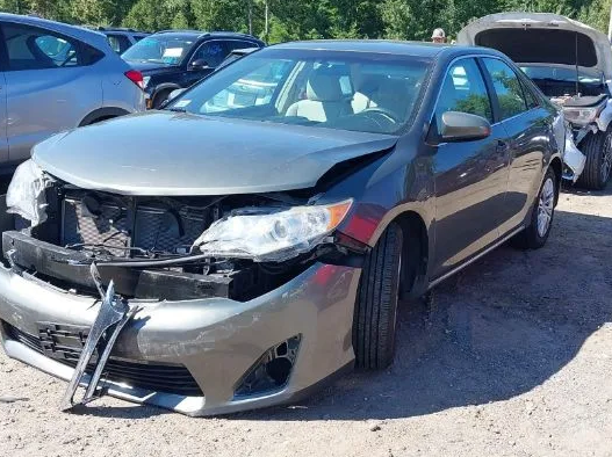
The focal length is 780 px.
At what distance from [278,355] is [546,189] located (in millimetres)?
3745

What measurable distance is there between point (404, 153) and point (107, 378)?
1783 millimetres

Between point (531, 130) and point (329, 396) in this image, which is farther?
point (531, 130)

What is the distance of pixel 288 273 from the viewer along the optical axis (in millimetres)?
3325

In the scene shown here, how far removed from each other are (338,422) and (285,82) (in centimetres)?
218

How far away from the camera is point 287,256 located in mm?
3249

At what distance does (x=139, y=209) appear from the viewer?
11.6 feet

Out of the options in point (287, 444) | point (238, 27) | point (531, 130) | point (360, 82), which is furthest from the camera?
point (238, 27)

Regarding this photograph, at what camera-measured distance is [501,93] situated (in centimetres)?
546

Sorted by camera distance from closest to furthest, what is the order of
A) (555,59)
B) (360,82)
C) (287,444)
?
(287,444) < (360,82) < (555,59)

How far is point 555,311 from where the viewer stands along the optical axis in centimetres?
505

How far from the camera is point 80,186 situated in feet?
11.5

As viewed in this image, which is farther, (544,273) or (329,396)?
(544,273)

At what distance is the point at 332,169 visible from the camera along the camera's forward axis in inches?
139

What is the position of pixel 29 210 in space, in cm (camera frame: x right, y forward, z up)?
(-135, 388, 9)

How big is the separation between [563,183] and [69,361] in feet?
24.7

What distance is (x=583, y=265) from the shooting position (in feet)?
20.2

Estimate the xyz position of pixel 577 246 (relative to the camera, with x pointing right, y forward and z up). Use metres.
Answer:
(2.37, 6.76, -0.16)

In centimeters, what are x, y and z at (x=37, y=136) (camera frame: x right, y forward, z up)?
(-234, 693, 81)

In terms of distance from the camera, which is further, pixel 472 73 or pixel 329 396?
pixel 472 73

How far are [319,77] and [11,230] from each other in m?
1.95

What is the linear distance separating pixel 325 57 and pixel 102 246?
203 centimetres

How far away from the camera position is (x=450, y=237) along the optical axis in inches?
175
